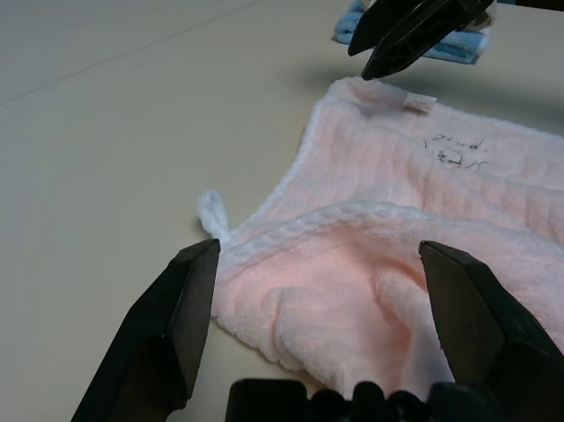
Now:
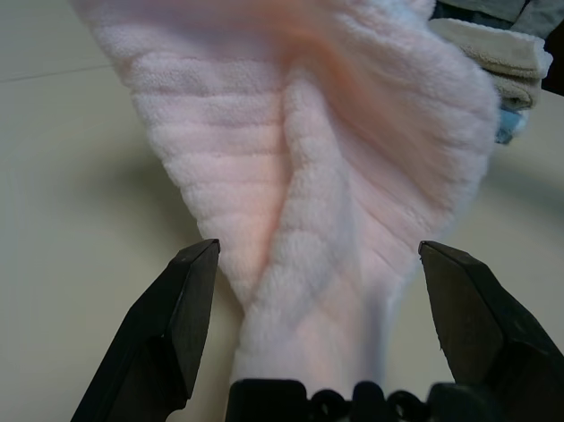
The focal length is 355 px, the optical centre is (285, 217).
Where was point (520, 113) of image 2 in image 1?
[482, 31]
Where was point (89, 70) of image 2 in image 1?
[82, 73]
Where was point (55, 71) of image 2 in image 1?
[53, 81]
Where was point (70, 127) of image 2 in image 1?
[87, 127]
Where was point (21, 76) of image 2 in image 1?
[25, 91]
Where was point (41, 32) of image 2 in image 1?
[23, 46]
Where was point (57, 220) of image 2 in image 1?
[109, 203]
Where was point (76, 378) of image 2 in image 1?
hidden
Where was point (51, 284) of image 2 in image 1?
[125, 250]
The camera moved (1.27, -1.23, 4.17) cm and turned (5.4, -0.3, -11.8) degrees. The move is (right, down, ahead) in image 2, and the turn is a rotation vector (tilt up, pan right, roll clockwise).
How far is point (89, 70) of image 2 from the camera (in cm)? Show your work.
Match in image 1: (82, 73)
Lens distortion: small
With the camera's turn undone = (82, 73) rotated by (-5.4, 0.3, 11.8) degrees = (121, 75)
Disparity in x = 121 - 89 = 32 px
Pixels from centre = 121 - 285 = -164 px
Depth = (focal length * move right - pixels from centre * move ahead) / disparity = (355 * 1.27 - (-164) * 4.17) / 32 = (450.85 - (-683.88)) / 32 = 1134.73 / 32 = 35.5 cm
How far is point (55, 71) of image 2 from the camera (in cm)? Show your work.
Match in image 1: (53, 81)
Lens distortion: small
With the camera's turn undone = (53, 81) rotated by (-5.4, 0.3, 11.8) degrees = (92, 76)
Disparity in x = 92 - 55 = 37 px
Pixels from centre = 92 - 285 = -193 px
Depth = (focal length * move right - pixels from centre * move ahead) / disparity = (355 * 1.27 - (-193) * 4.17) / 37 = (450.85 - (-804.81)) / 37 = 1255.66 / 37 = 33.9 cm
